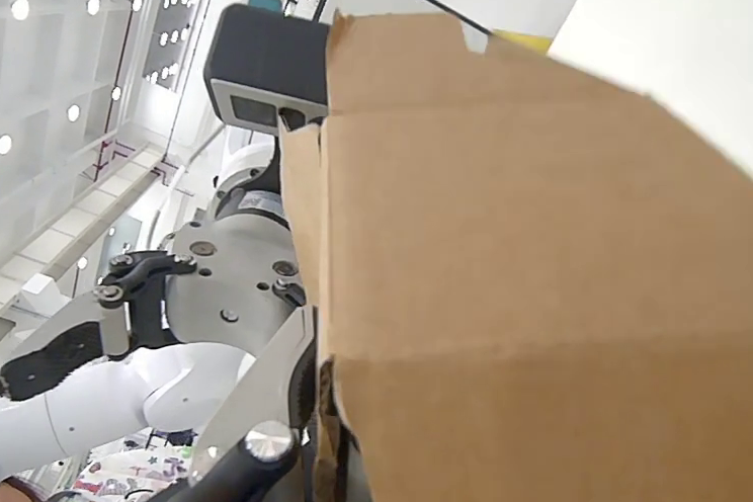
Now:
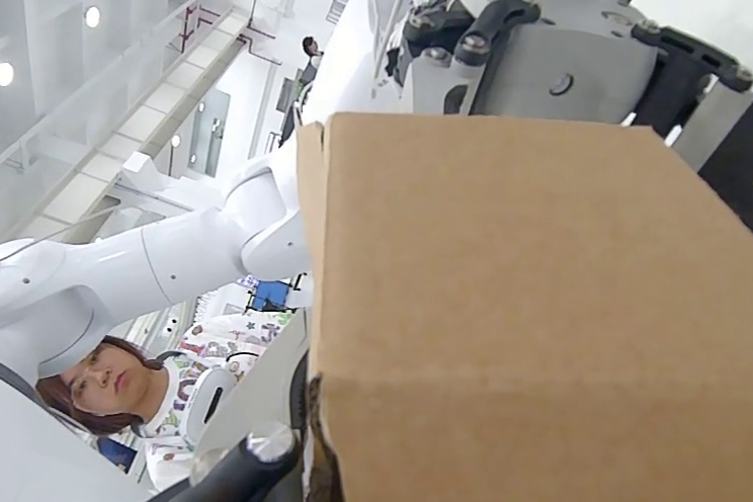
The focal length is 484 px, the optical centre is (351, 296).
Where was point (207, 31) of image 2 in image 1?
[122, 163]
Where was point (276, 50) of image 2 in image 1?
[189, 183]
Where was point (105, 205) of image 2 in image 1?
out of view
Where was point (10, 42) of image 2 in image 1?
out of view
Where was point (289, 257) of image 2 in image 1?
[187, 410]
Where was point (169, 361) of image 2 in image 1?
out of view
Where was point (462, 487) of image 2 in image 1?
moved
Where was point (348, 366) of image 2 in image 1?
moved
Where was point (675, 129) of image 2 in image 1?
hidden
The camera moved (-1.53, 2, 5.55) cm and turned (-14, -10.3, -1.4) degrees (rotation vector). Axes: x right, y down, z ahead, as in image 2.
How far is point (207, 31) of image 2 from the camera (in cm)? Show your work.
Same point in image 1: (122, 163)
Lens distortion: small
Corrected for the turn = (122, 163) rotated by (14, 10.3, 1.4) degrees = (209, 33)
Shift in x = 209 - 207 = 2 px, too small to triangulate
Depth by eye ≈ 578.4 cm
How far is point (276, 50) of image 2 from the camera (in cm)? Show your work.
Same point in image 1: (189, 183)
Lens distortion: small
Corrected for the turn = (189, 183) rotated by (14, 10.3, 1.4) degrees = (276, 53)
Shift in y = 53 - 50 = 3 px, too small to triangulate
Depth by eye ≈ 562.1 cm
